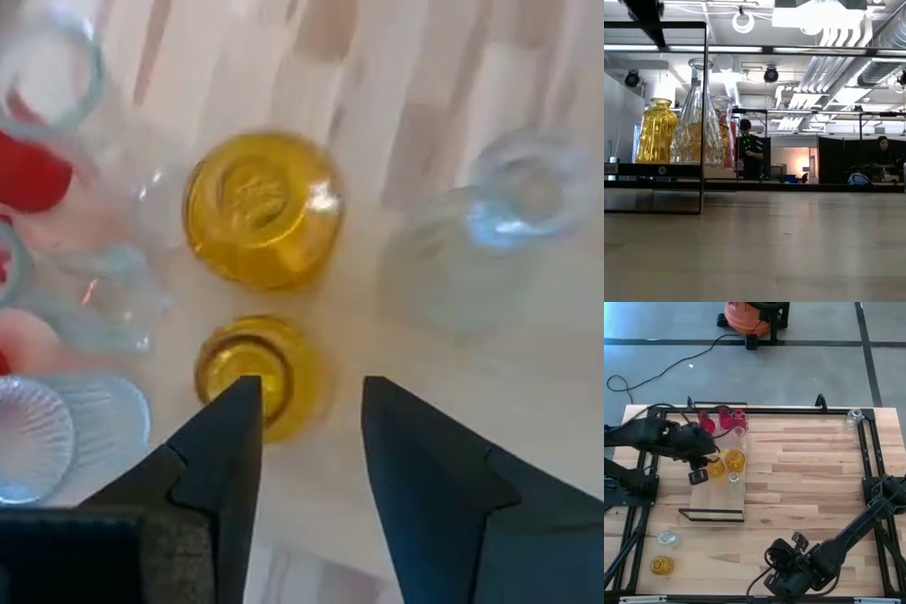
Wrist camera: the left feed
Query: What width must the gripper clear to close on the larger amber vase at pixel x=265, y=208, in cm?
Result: About 6.7 cm.
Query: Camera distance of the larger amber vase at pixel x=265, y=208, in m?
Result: About 0.218 m.
